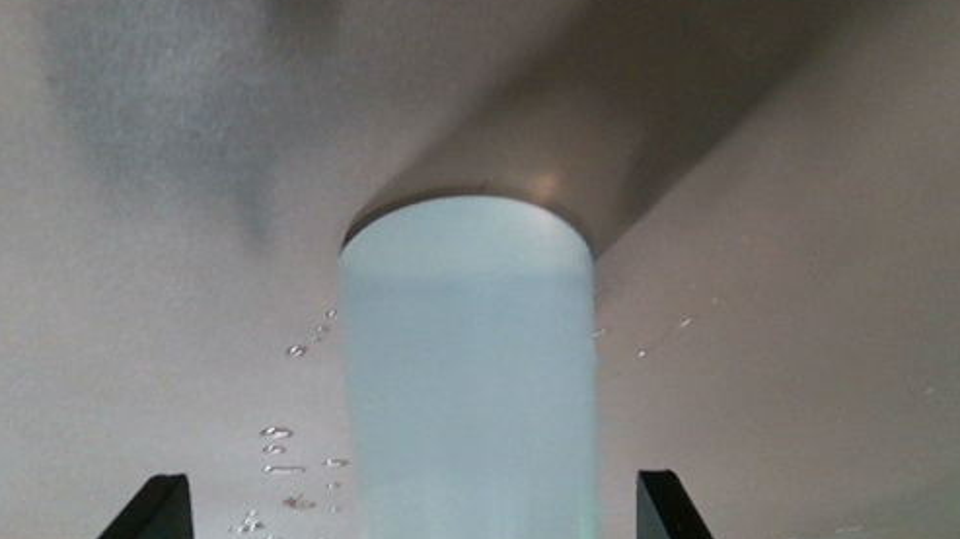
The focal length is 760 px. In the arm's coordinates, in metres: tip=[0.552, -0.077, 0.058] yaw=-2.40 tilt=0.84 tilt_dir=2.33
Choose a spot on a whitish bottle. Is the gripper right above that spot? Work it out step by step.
Whitish bottle: at (474, 419)
Going straight down, the gripper lands at: (416, 481)
Error right in the picture ≈ 0.012 m
Error up in the picture ≈ 0.008 m
Picture right, in the arm's axes = (cos(yaw), sin(yaw)) = (cos(-2.40), sin(-2.40)) = (-0.737, -0.675)
Picture up, in the arm's axes = (-sin(yaw), cos(yaw)) = (0.675, -0.737)
Move = error right × picture right + error up × picture up = 0.012 × (-0.737, -0.675) + 0.008 × (0.675, -0.737) = (-0.003, -0.014) m
Target = tip + move = (0.552, -0.077) + (-0.003, -0.014) = (0.549, -0.091) m
Length of the move = √((-0.003)² + (-0.014)²) = 0.014 m
Lined up (within 0.02 m)? 0.014 < 0.02, so yes
